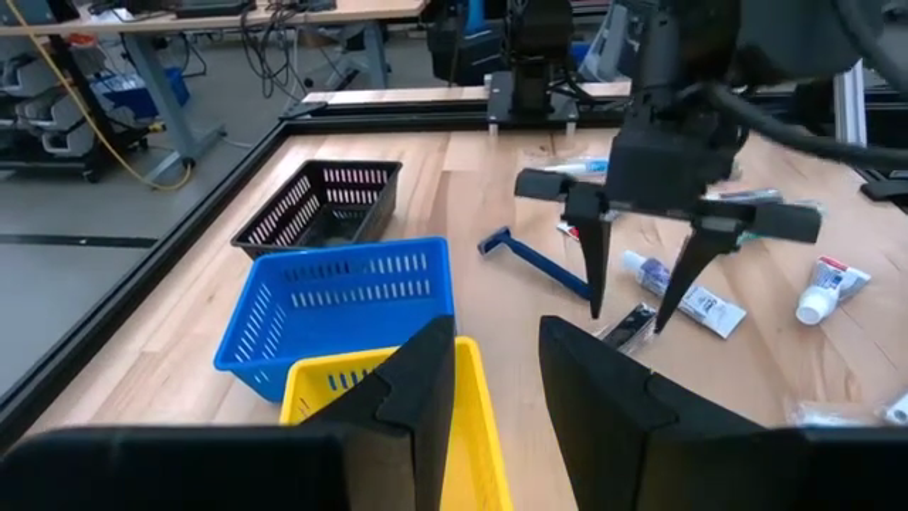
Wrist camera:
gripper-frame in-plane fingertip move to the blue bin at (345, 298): left: 10.5 cm and down: 10.7 cm
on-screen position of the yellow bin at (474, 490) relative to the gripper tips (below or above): below
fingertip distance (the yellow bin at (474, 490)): 19.4 cm
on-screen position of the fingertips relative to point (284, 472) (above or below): above
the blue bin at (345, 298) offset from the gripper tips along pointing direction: 25.5 cm
